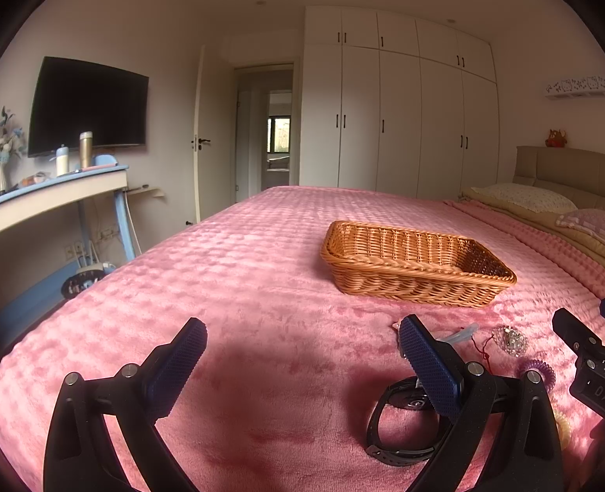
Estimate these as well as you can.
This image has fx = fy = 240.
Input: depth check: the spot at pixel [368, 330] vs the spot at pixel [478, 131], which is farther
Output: the spot at pixel [478, 131]
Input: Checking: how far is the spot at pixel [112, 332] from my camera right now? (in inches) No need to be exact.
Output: approx. 8 inches
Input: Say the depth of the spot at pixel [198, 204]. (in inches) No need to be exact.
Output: approx. 86 inches
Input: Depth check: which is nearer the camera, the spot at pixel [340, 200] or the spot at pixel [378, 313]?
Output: the spot at pixel [378, 313]
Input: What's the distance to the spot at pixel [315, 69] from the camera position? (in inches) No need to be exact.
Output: approx. 70 inches
